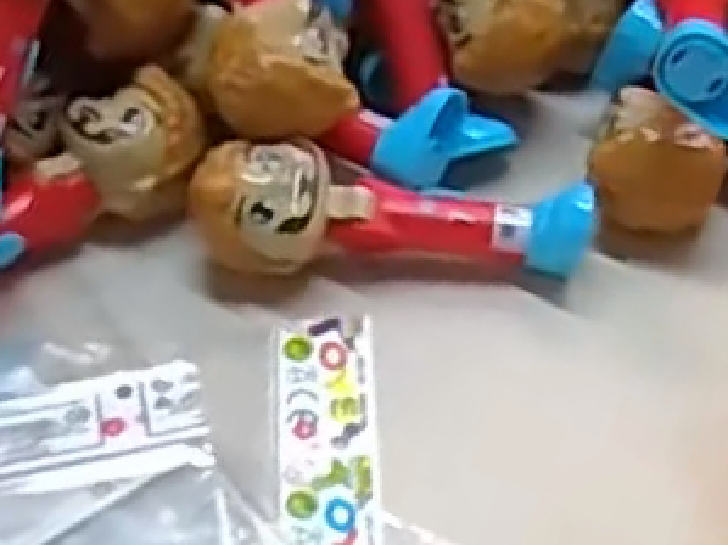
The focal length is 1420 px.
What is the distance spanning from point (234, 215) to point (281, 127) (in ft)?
0.11

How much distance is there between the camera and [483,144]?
0.49 metres

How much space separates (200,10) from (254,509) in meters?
0.18

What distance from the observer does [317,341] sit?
17.64 inches

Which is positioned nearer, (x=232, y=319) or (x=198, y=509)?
(x=198, y=509)

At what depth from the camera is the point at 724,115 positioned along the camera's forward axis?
42.6 cm

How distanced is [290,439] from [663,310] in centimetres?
13.3

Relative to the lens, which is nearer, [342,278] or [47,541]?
[47,541]

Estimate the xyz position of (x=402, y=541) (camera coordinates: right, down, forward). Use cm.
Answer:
(1.1, 7.5, 39.7)

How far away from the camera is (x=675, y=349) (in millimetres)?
454

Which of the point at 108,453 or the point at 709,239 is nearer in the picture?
the point at 108,453

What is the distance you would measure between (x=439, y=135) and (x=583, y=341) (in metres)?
0.08

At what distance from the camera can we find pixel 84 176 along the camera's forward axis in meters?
0.47

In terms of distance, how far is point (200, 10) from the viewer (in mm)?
487

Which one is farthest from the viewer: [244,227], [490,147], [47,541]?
[490,147]

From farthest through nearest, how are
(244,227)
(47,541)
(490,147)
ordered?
(490,147) > (244,227) > (47,541)

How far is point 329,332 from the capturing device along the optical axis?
450 mm

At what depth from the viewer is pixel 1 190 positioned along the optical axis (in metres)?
0.45

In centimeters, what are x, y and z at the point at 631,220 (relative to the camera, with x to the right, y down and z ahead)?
(8.9, -1.7, 47.0)

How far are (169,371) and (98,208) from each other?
7.1cm

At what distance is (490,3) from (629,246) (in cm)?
9.4

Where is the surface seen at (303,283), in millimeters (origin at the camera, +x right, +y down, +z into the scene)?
(-20, 4, 471)

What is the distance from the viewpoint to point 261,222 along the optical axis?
44.0 cm
